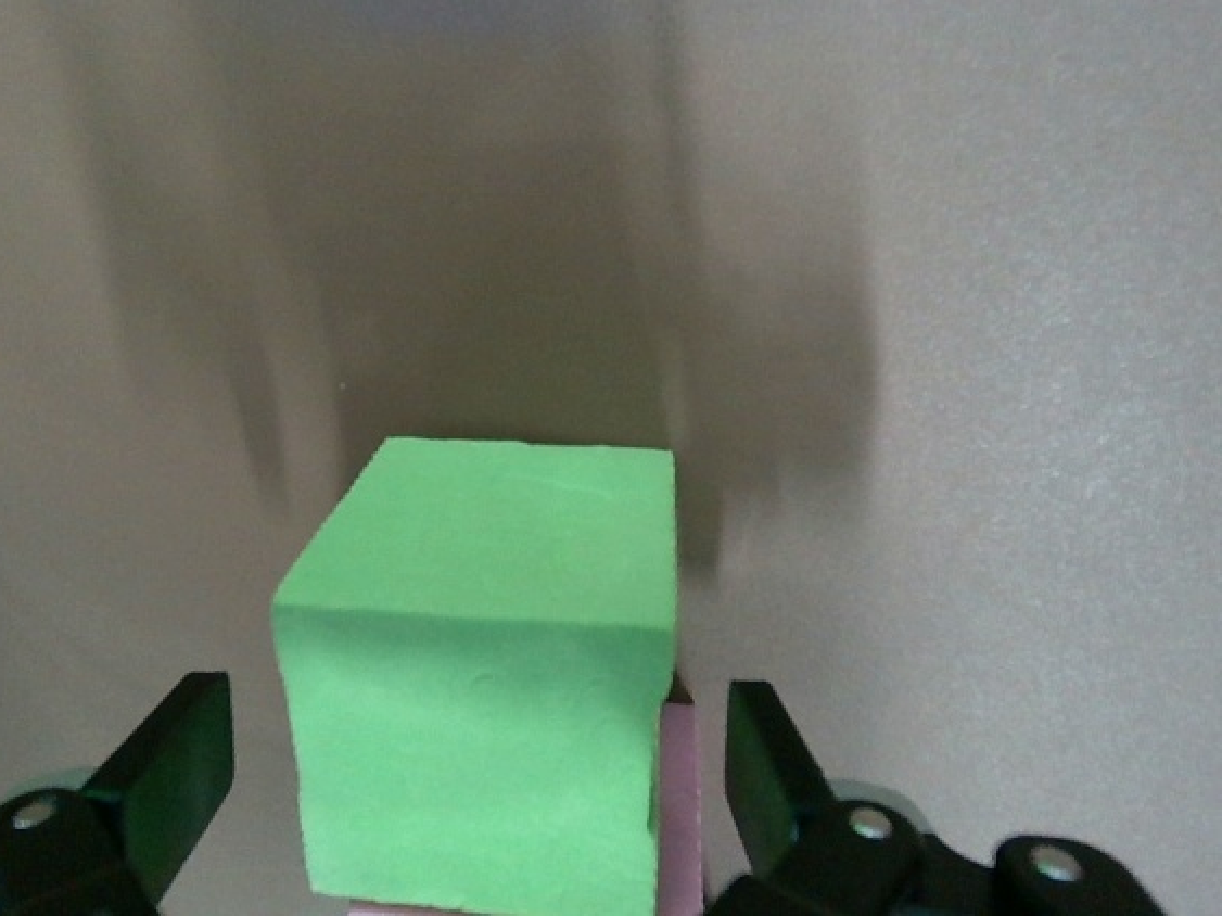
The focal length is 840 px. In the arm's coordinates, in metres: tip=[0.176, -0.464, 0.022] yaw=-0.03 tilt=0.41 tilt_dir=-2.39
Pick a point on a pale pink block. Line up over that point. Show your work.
Pale pink block: at (680, 791)
Where the gripper would land: (481, 722)
Offset right in the picture ≈ 0.037 m
Offset up in the picture ≈ -0.036 m
Picture right, in the arm's axes = (cos(yaw), sin(yaw)) = (cos(-0.03), sin(-0.03)) = (1.000, -0.030)
Picture up, in the arm's axes = (-sin(yaw), cos(yaw)) = (0.030, 1.000)
Move = offset right × picture right + offset up × picture up = 0.037 × (1.000, -0.030) + (-0.036) × (0.030, 1.000) = (0.036, -0.037) m
Target = tip + move = (0.176, -0.464) + (0.036, -0.037) = (0.212, -0.501) m
Length of the move = √(0.036² + (-0.037)²) = 0.052 m
Lined up to begin with (within 0.02 m)? 0.052 ≥ 0.02, so no
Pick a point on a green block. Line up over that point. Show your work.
Green block: at (476, 613)
Where the gripper would land: (481, 722)
Offset right in the picture ≈ 0.012 m
Offset up in the picture ≈ 0.047 m
Picture right, in the arm's axes = (cos(yaw), sin(yaw)) = (cos(-0.03), sin(-0.03)) = (1.000, -0.030)
Picture up, in the arm's axes = (-sin(yaw), cos(yaw)) = (0.030, 1.000)
Move = offset right × picture right + offset up × picture up = 0.012 × (1.000, -0.030) + 0.047 × (0.030, 1.000) = (0.013, 0.047) m
Target = tip + move = (0.176, -0.464) + (0.013, 0.047) = (0.189, -0.417) m
Length of the move = √(0.013² + 0.047²) = 0.049 m
Lined up to begin with (within 0.02 m)? 0.049 ≥ 0.02, so no
